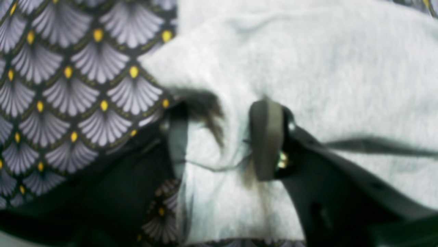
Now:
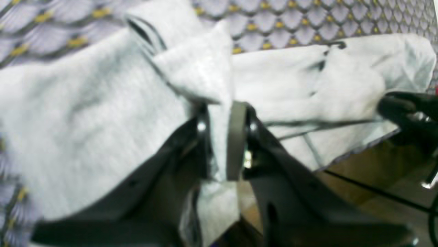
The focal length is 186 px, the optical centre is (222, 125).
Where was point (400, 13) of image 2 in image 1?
out of view
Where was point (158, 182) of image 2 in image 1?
on the gripper
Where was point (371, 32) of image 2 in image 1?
out of view
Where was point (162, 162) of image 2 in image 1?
on the gripper
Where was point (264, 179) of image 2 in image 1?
on the gripper
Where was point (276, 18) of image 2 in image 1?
out of view
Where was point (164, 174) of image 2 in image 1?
on the gripper
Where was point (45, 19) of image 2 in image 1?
out of view
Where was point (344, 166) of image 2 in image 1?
out of view
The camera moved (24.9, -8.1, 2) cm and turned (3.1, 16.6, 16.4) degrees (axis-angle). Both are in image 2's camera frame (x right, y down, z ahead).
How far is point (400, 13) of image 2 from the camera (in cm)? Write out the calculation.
Same point in image 1: out of view, so can't triangulate
Depth by eye ≈ 28.8 cm
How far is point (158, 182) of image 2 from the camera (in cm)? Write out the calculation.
Same point in image 1: it moves with the camera, so can't triangulate
Depth by eye ≈ 6.3 cm
